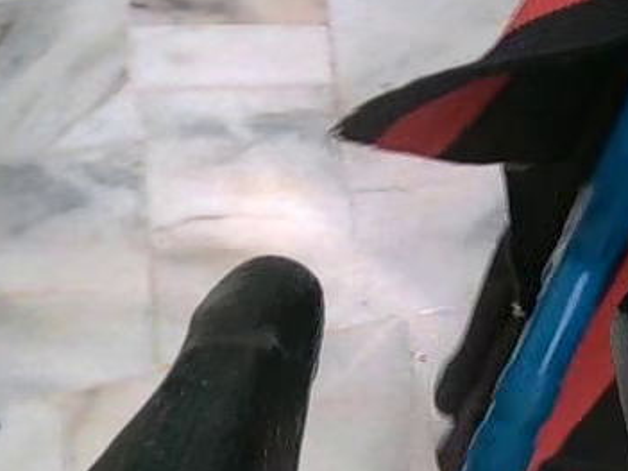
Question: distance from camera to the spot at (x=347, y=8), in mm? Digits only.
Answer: 1114

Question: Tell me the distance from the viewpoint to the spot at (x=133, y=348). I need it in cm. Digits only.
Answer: 92.1

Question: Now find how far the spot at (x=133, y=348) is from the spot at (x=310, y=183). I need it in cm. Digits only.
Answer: 30.9

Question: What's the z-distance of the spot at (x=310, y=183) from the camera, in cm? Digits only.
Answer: 98.5

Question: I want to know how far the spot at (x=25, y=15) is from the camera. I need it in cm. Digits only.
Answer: 122.3

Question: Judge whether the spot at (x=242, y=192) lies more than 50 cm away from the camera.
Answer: Yes.

